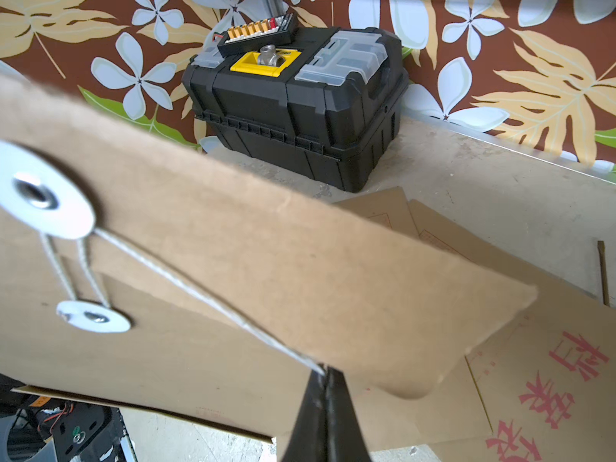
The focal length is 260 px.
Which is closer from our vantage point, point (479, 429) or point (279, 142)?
point (479, 429)

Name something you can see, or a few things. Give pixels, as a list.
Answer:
- string (211, 303)

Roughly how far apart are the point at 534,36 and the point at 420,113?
0.23 meters

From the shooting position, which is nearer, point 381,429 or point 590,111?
point 381,429

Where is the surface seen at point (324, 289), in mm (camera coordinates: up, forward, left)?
(-14, 66, -5)

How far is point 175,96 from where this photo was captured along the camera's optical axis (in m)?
0.62

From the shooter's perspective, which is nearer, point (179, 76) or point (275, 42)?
point (275, 42)

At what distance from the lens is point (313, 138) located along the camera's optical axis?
0.41m

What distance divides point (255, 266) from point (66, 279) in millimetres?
72

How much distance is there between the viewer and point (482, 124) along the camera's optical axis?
1.603ft

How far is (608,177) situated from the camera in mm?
372

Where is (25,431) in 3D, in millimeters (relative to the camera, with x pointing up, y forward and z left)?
(-257, 381, 385)

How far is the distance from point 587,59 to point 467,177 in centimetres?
19.7

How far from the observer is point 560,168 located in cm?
39.3

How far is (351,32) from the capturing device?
0.41 metres

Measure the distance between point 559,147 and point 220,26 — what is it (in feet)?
2.42

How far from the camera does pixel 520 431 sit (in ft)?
0.82

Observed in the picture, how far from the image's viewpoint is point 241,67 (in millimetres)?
457
